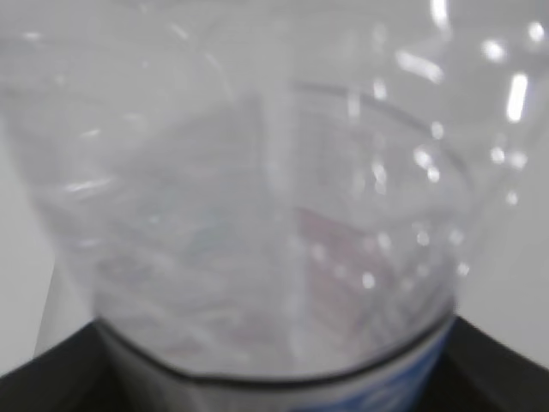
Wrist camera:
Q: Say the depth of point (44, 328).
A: 43.9cm
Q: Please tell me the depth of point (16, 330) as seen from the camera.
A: 41.7cm
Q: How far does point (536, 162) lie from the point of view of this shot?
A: 33.5cm
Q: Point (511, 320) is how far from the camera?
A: 29.4cm
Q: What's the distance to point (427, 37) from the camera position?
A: 40.1cm
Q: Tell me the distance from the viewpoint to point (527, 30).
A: 38.9cm
